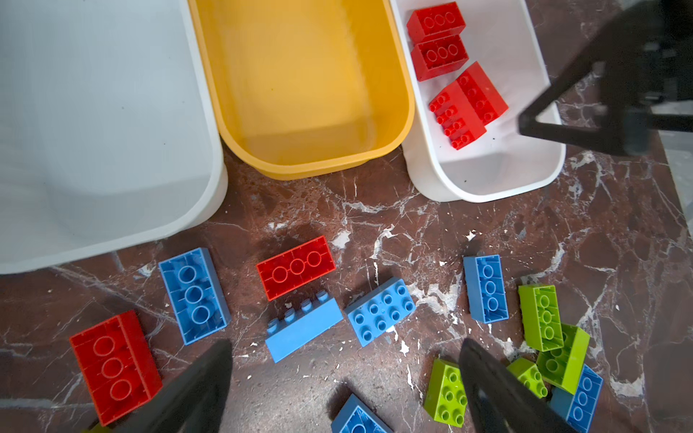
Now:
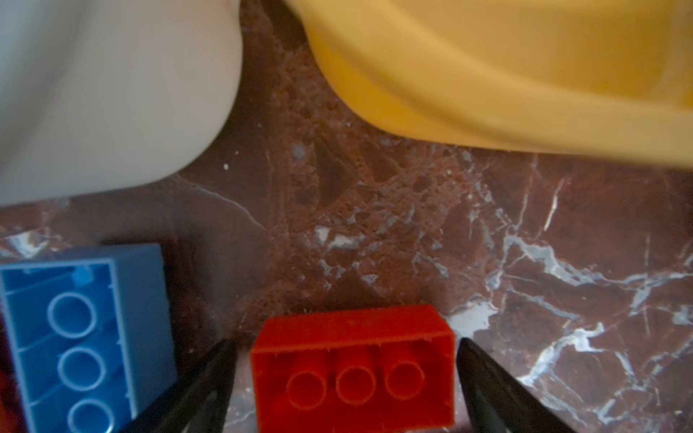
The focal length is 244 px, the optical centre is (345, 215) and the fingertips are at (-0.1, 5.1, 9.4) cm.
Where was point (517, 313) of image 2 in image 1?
[358, 231]
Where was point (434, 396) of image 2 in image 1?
[326, 261]
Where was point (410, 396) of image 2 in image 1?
[317, 264]
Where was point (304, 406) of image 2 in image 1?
[280, 281]
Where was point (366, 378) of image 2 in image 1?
[300, 262]
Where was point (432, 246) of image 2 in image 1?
[316, 216]
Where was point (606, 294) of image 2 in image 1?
[389, 212]
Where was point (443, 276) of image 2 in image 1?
[324, 226]
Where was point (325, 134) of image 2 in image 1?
[262, 188]
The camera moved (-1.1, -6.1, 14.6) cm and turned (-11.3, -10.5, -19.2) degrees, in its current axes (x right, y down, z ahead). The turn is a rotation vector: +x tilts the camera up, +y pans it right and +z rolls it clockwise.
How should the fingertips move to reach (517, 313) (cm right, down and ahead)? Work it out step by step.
Same point in image 1: (358, 231)
Lens distortion: small
Without the rotation = (358, 231) rotated by (11.3, 10.5, 19.2) degrees = (405, 194)
Disparity in y = 194 − 313 = -119 px
Pixels from centre = 194 − 215 = -21 px
Depth = (focal length × move down − pixels from centre × move ahead) / disparity = (244 × (-6.1) − (-21) × 14.6) / (-119) = (-1488.4 − (-306.6)) / (-119) = -1181.8 / (-119) = 9.9 cm
Right of the camera ≈ 7.0 cm
Down from the camera ≈ 3.8 cm
Offset = (right, down, depth) − fingertips = (7.0, 3.8, 9.9) − (-0.1, 5.1, 9.4) = (7.1, -1.3, 0.5) cm
Would the fingertips close on that exact spot? no
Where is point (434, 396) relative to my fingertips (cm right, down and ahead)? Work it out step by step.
Same point in image 1: (326, 261)
Lens distortion: small
Without the rotation = (326, 261) rotated by (11.3, 10.5, 19.2) degrees = (364, 212)
Disparity in y = 212 − 396 = -184 px
Pixels from centre = 212 − 215 = -3 px
Depth = (focal length × move down − pixels from centre × move ahead) / disparity = (244 × (-6.1) − (-3) × 14.6) / (-184) = (-1488.4 − (-43.8)) / (-184) = -1444.6 / (-184) = 7.9 cm
Right of the camera ≈ 2.9 cm
Down from the camera ≈ 5.5 cm
Offset = (right, down, depth) − fingertips = (2.9, 5.5, 7.9) − (-0.1, 5.1, 9.4) = (3.0, 0.4, -1.5) cm
Would the fingertips close on that exact spot? maybe
